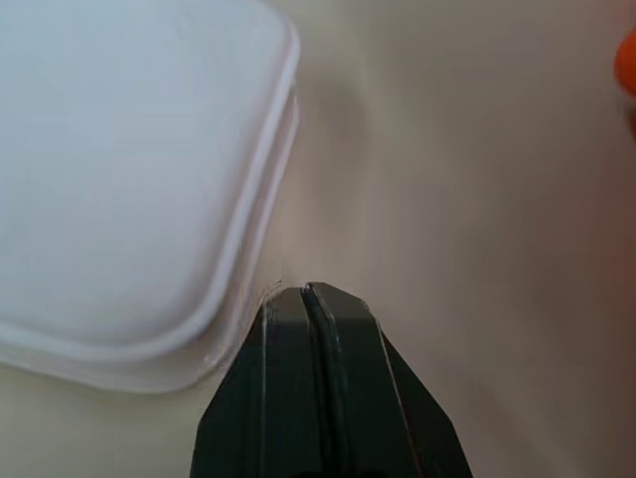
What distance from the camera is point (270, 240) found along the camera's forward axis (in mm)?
124

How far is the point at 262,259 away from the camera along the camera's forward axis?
0.119 metres

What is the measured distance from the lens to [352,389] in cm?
6.2

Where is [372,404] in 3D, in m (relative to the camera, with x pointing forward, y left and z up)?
(0.061, -0.006, -0.020)

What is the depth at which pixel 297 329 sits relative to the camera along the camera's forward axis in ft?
0.232

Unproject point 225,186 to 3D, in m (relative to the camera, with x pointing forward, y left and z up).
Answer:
(0.104, 0.019, 0.011)

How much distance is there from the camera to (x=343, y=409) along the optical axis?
2.35 inches

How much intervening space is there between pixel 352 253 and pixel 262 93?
42 millimetres

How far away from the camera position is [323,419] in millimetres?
60

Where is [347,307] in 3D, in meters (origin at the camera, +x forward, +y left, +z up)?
(0.078, -0.004, -0.010)

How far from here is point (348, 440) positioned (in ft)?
0.186

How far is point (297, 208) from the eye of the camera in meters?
0.131

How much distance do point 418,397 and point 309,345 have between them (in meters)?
0.015

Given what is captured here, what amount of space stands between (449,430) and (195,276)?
51 millimetres

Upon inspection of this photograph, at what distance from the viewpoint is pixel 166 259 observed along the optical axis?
0.306ft
